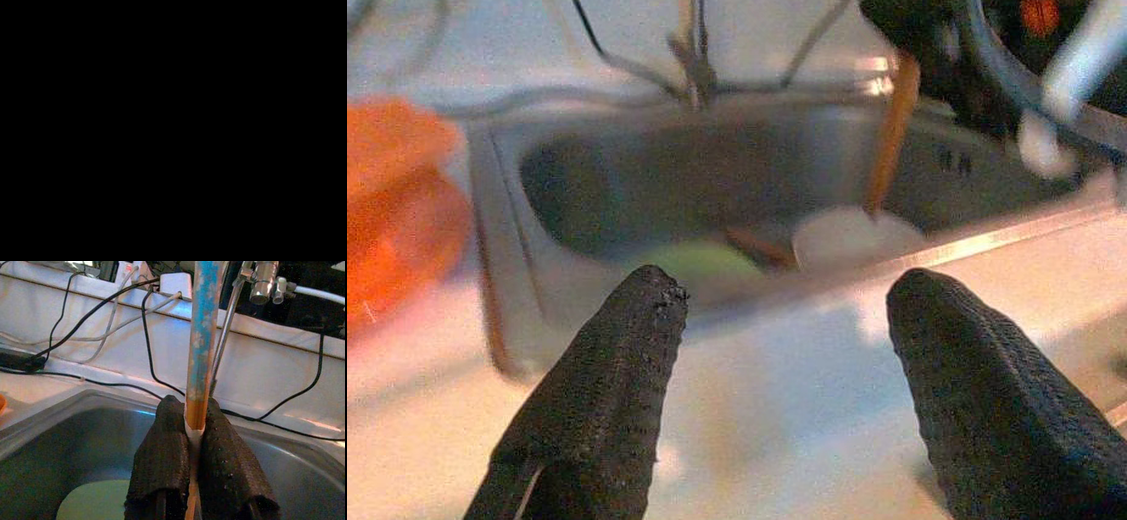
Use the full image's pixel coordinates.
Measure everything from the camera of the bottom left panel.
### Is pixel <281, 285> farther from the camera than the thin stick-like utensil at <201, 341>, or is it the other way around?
pixel <281, 285>

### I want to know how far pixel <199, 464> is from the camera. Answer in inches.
around 2.8 in

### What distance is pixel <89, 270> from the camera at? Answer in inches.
around 19.6 in

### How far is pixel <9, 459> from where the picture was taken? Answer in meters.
around 0.238 m

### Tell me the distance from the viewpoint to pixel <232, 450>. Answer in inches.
around 2.5 in

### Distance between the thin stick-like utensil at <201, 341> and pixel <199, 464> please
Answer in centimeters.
around 4.0 cm

